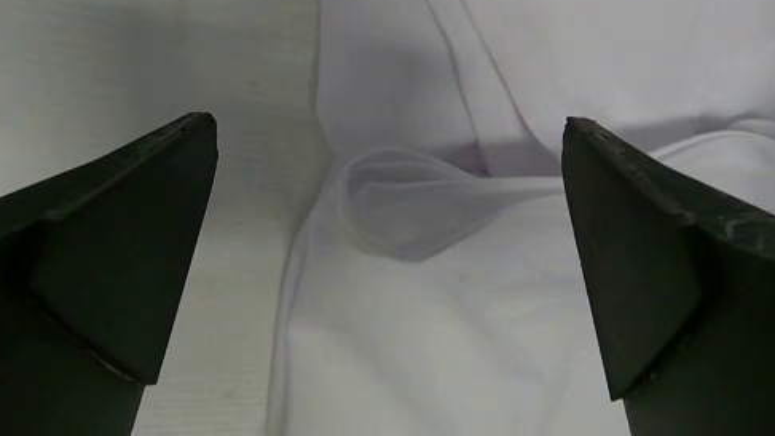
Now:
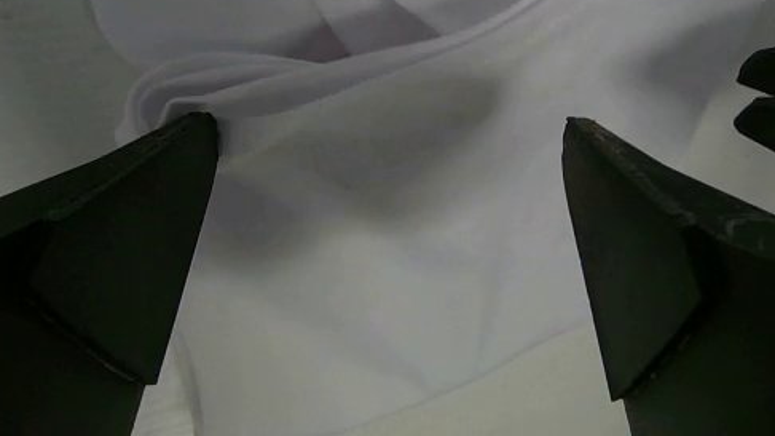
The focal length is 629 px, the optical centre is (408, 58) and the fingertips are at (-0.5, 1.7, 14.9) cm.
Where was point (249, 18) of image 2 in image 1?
[423, 126]
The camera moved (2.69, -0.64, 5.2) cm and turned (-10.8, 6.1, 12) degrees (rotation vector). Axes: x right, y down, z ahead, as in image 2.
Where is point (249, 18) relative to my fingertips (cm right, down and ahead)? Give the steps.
Match in image 1: (423, 126)
Lens distortion: small
Without the rotation = (423, 126) rotated by (10.8, -6.1, -12) degrees = (358, 10)
Shift in x = 358 - 249 = 109 px
Pixels from centre = 358 - 408 = -50 px
Depth = (focal length * move right - pixels from centre * move ahead) / shift = (629 * 2.69 - (-50) * 5.2) / 109 = (1692.01 - (-260)) / 109 = 1952.01 / 109 = 17.9 cm
Right of the camera = (x - centre x) * depth / focal length = (249 - 408) * 17.9 / 629 = -4.5 cm
Down from the camera = (y - centre y) * depth / focal length = (18 - 58) * 17.9 / 629 = -1.1 cm
Offset = (right, down, depth) - fingertips = (-4.5, -1.1, 17.9) - (-0.5, 1.7, 14.9) = (-4.0, -2.8, 3.0) cm
Between the fingers? no
